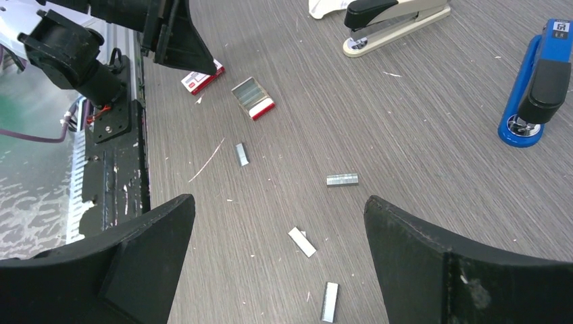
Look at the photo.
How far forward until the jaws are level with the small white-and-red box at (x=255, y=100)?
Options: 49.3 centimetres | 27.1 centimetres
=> 27.1 centimetres
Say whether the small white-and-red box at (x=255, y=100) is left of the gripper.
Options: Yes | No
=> Yes
